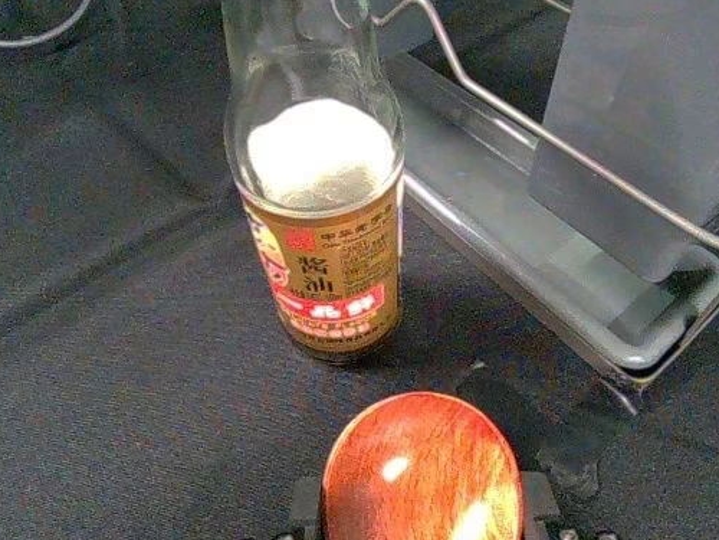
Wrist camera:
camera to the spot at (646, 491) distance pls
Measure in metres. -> 0.192
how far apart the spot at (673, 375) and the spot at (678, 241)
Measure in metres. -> 0.073
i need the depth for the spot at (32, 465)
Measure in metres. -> 0.207
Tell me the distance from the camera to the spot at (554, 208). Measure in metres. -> 0.211
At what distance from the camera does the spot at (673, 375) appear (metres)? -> 0.217
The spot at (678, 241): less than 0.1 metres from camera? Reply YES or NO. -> NO
